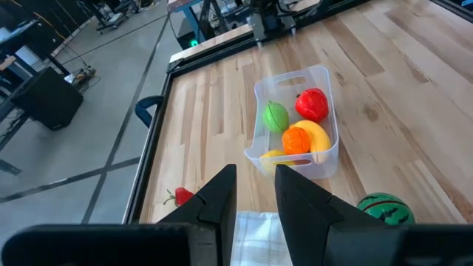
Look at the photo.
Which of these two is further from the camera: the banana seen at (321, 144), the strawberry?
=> I'd go with the strawberry.
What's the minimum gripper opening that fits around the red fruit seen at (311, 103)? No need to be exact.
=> It measures about 6 cm.
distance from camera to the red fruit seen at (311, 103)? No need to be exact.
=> 42 cm or so.
